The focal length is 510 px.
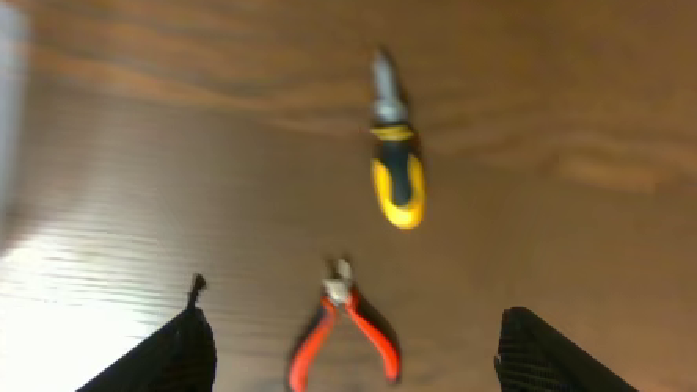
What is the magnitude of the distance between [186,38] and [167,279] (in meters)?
0.160

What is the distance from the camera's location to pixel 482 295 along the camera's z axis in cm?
40.1

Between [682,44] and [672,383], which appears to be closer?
[682,44]

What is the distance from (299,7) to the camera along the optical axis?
33.1 cm

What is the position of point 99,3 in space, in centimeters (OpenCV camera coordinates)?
(-15.3, -11.8, 30.6)

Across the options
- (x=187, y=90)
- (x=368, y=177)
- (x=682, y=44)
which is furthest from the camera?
(x=682, y=44)

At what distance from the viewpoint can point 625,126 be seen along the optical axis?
0.401 m

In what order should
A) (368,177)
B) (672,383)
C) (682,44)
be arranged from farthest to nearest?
(672,383) → (682,44) → (368,177)

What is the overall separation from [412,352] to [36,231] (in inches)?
10.78

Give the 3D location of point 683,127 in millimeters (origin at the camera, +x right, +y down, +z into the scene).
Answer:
(278, -56, 413)

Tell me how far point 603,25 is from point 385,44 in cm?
17.6

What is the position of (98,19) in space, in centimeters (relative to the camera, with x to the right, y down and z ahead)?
(-15.5, -10.9, 30.8)

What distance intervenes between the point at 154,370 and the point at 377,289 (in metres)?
0.316

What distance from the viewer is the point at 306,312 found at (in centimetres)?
37.3

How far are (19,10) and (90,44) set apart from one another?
0.141 feet

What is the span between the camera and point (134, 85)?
319mm

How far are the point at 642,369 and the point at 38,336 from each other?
47.5cm

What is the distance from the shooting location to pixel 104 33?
12.20 inches

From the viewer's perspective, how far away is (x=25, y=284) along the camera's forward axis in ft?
1.078

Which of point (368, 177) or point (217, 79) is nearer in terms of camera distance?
point (217, 79)

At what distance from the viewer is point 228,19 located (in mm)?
324

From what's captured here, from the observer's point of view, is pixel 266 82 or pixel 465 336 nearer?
pixel 266 82

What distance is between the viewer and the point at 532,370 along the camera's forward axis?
0.079m
